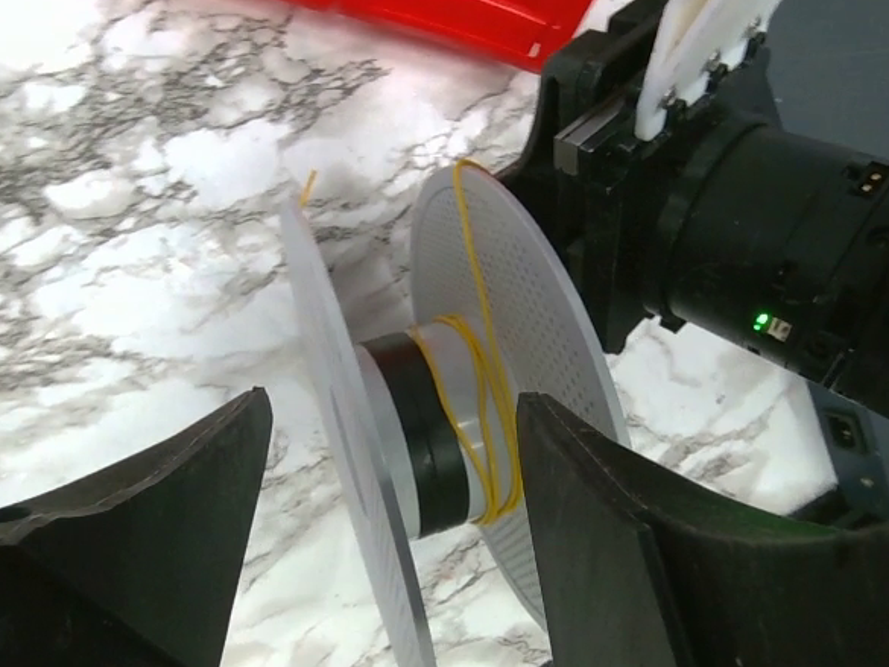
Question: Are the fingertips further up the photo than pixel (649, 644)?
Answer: Yes.

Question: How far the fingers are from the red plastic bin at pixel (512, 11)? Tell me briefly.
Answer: About 23.8 centimetres from the red plastic bin at pixel (512, 11).

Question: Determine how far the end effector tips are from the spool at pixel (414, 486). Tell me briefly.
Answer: roughly 6.3 centimetres

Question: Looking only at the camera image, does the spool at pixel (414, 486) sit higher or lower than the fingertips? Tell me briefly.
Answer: The spool at pixel (414, 486) is lower in the camera image.

